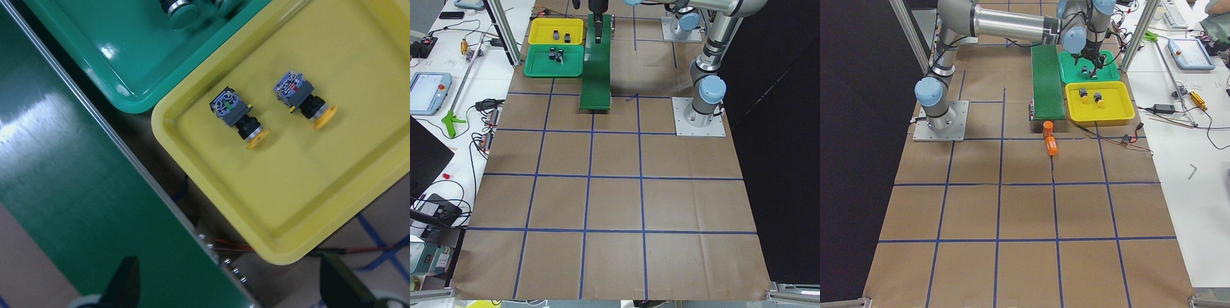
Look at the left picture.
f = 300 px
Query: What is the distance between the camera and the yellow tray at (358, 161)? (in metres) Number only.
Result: 0.381
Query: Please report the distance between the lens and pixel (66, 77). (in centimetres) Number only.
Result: 32.6
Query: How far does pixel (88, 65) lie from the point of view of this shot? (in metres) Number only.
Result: 0.359
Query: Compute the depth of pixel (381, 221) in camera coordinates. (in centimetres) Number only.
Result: 38.8
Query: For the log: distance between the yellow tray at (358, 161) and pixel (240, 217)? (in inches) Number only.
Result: 6.7
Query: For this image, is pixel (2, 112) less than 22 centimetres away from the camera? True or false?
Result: False
